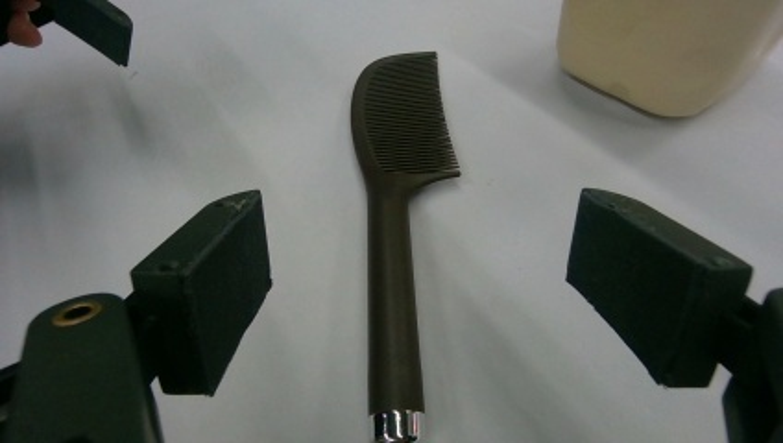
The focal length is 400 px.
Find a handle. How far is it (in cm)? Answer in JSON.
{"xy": [396, 362], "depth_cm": 13.5}
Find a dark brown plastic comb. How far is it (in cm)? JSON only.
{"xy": [397, 120], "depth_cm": 22.0}
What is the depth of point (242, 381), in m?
0.161
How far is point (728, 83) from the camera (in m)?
0.173
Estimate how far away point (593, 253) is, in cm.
9.0
